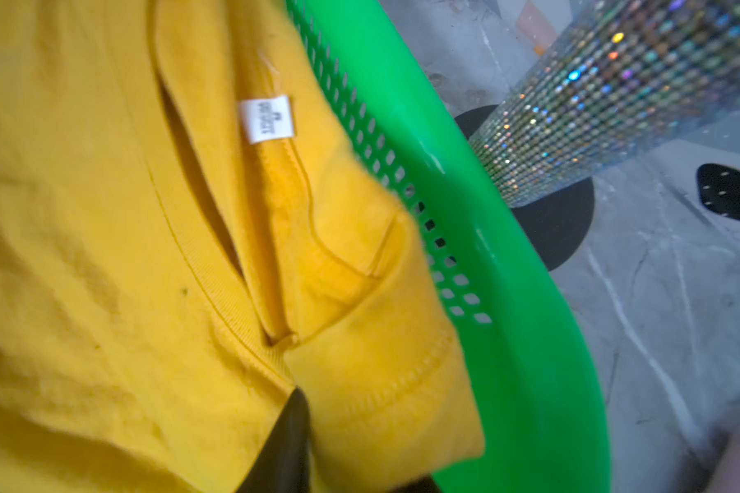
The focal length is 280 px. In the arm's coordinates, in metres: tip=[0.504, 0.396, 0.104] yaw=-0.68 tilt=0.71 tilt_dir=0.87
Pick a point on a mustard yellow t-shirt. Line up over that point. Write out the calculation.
Mustard yellow t-shirt: at (182, 271)
Going straight down, the gripper lands at: (338, 365)
Gap right in the picture ≈ -0.064 m
Gap up in the picture ≈ 0.042 m
Picture right, in the arm's axes = (cos(yaw), sin(yaw)) = (cos(-0.68), sin(-0.68)) = (0.778, -0.629)
Picture up, in the arm's axes = (-sin(yaw), cos(yaw)) = (0.629, 0.778)
Move = gap right * picture right + gap up * picture up = -0.064 * (0.778, -0.629) + 0.042 * (0.629, 0.778) = (-0.023, 0.073) m
New position = tip + move = (0.504, 0.396) + (-0.023, 0.073) = (0.481, 0.469) m
Length of the move = sqrt((-0.023)^2 + 0.073^2) = 0.077 m
Lined up already (within 0.02 m)? 0.077 >= 0.02, so no
